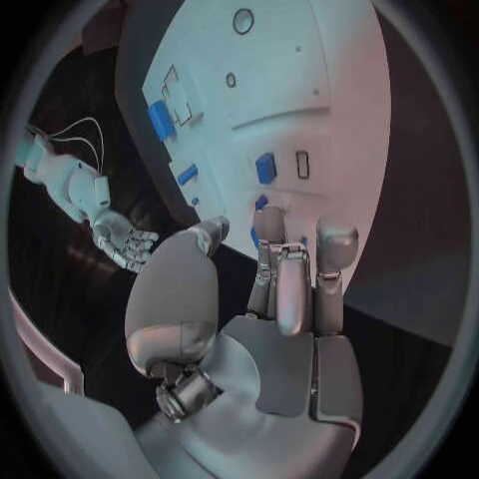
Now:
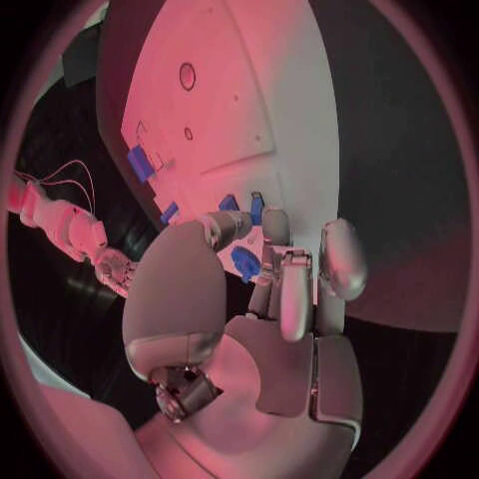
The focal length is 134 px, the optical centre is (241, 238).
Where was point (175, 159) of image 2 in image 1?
[204, 113]
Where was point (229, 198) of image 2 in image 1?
[266, 157]
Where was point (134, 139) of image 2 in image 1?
[158, 92]
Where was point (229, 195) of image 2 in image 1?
[267, 153]
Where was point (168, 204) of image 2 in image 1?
[185, 167]
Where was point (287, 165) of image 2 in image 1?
[340, 127]
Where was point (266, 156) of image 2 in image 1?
[319, 114]
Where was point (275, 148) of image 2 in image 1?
[330, 106]
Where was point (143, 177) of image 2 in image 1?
[162, 135]
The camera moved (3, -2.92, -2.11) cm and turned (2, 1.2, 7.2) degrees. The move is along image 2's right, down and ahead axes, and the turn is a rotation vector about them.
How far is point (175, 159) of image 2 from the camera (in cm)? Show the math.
In image 1: (204, 113)
Lens distortion: too large to triangulate
Depth ≈ 17.0 cm
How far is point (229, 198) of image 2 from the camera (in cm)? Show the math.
In image 1: (266, 157)
Lens distortion: too large to triangulate
Depth ≈ 14.8 cm
